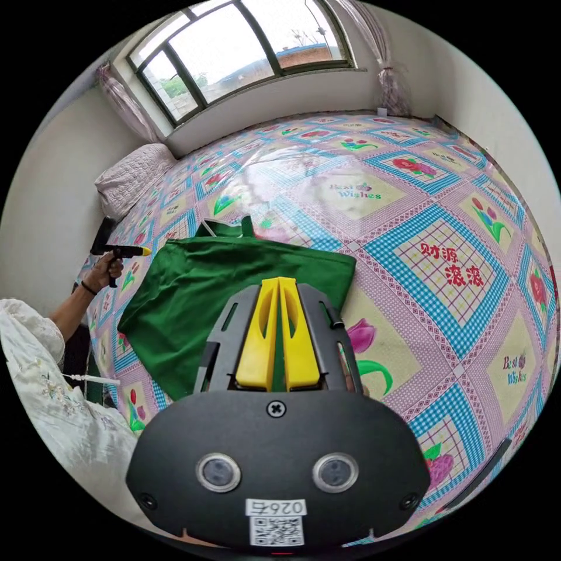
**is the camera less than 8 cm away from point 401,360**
no

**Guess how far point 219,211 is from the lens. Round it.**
approximately 51 cm

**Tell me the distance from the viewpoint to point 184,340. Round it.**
approximately 29 cm

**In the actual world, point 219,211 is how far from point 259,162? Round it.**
approximately 34 cm

